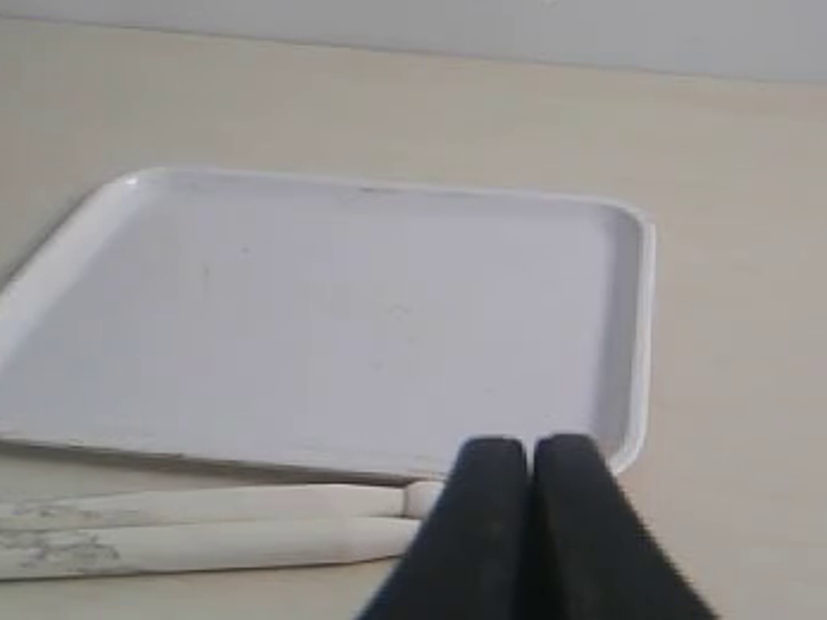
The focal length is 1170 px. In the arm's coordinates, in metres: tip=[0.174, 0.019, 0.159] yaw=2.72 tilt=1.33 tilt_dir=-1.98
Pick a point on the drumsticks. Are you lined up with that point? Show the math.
Drumsticks: at (70, 530)
Where the gripper would land if lowered straight down: below the picture
Gap right in the picture ≈ -0.142 m
Gap up in the picture ≈ 0.172 m
Picture right, in the arm's axes = (cos(yaw), sin(yaw)) = (cos(2.72), sin(2.72)) = (-0.912, 0.409)
Picture up, in the arm's axes = (-sin(yaw), cos(yaw)) = (-0.409, -0.912)
Move = gap right * picture right + gap up * picture up = -0.142 * (-0.912, 0.409) + 0.172 * (-0.409, -0.912) = (0.059, -0.215) m
Goal = tip + move = (0.174, 0.019) + (0.059, -0.215) = (0.233, -0.196) m
Distance to move = sqrt(0.059^2 + (-0.215)^2) = 0.223 m
Lined up (within 0.02 m)? 0.223 >= 0.02, so no
